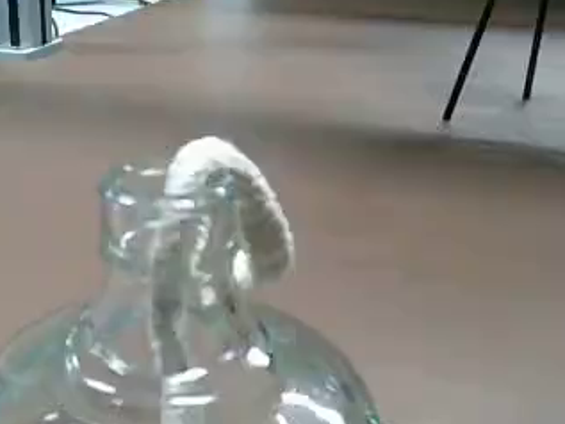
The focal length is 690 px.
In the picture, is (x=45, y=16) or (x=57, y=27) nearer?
(x=45, y=16)

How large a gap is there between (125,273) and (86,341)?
13mm

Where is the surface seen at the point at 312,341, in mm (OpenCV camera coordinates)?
(5, 24, 131)

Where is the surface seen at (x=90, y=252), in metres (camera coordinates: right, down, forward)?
(-0.081, 0.017, 0.282)

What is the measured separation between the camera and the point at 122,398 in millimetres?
108

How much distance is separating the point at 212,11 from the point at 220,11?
0.011m

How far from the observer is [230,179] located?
125 mm

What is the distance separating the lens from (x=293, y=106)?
1.708 feet

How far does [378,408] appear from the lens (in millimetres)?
206

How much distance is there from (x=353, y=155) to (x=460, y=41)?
0.483 m

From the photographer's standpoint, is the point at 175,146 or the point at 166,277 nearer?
the point at 166,277

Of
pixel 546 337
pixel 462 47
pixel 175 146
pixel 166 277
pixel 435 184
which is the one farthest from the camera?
pixel 462 47

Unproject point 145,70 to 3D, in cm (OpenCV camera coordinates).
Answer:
(-12.3, -12.7, 61.1)

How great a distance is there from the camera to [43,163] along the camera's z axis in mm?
376

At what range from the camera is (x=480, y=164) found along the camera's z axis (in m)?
0.423

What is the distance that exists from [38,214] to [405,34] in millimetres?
652

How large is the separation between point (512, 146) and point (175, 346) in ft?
1.280

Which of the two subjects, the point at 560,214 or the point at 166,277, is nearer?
the point at 166,277

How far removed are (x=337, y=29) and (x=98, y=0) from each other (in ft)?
1.335

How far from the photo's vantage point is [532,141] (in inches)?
18.62

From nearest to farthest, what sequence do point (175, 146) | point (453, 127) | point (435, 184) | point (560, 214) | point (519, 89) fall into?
1. point (560, 214)
2. point (435, 184)
3. point (175, 146)
4. point (453, 127)
5. point (519, 89)

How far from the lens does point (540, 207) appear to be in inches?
14.38

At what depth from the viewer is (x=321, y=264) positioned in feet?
0.949
